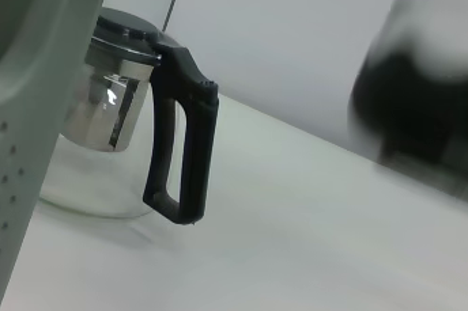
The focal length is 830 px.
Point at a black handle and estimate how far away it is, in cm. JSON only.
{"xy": [180, 82], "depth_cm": 49.3}
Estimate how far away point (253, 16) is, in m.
0.91
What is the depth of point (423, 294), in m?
0.58
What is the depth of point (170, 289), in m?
0.47
